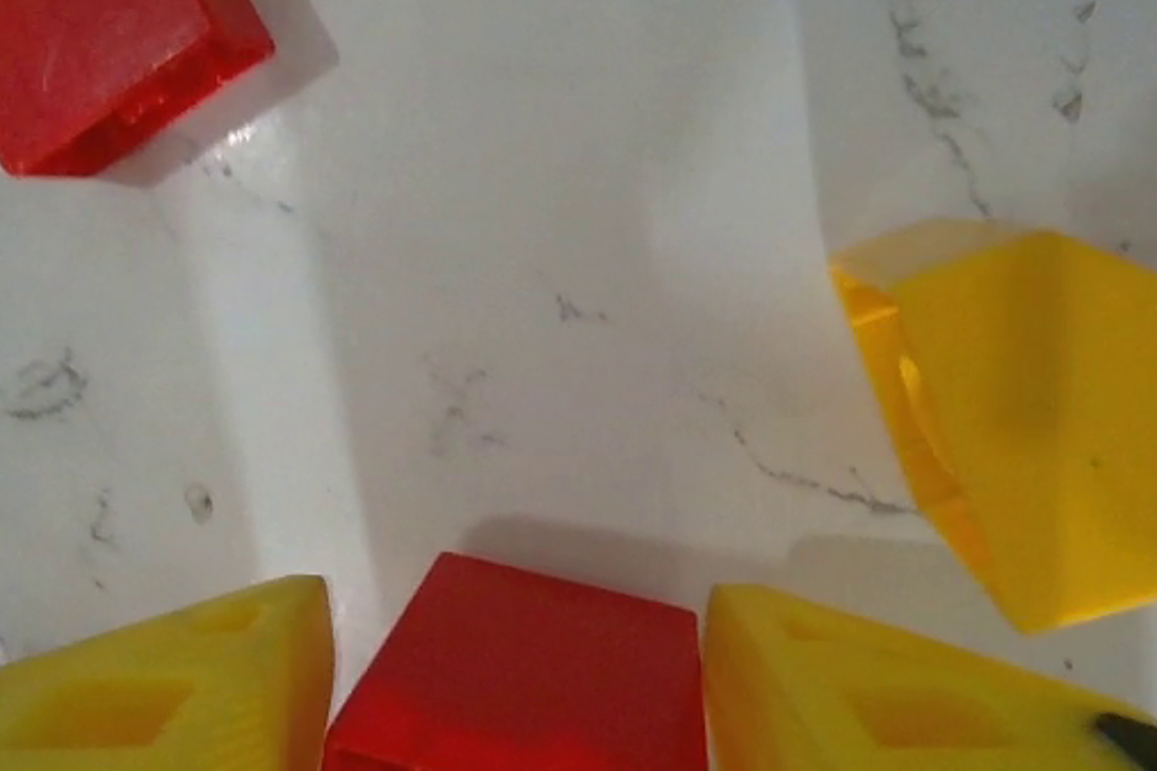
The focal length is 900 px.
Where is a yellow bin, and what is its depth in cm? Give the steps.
Pixel: (1060, 393)
Edges: (1016, 228), (1141, 603)
Size in pixels = sqrt((1141 - 1016)^2 + (603 - 228)^2) = 395 px
Real size ≈ 3.2 cm
Depth = focal length * real size / size in pixels = 900 * 3.2 / 395 = 7.3 cm
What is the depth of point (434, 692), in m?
0.086
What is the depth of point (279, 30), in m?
0.112
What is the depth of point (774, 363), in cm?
10.5
